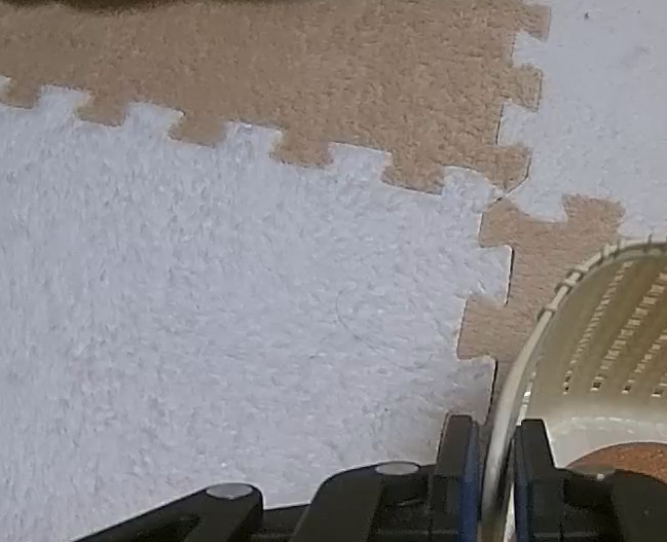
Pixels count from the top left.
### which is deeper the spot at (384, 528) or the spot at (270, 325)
The spot at (270, 325).

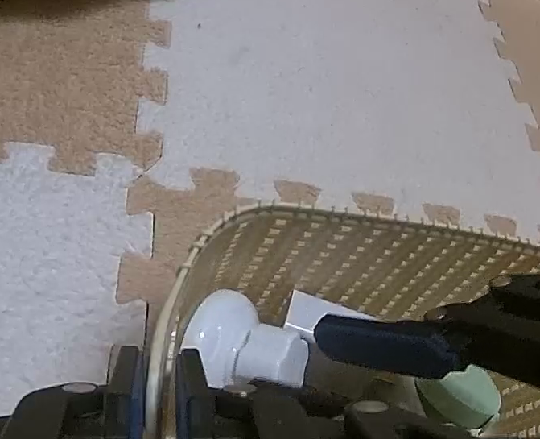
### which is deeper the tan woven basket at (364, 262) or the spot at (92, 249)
The spot at (92, 249).

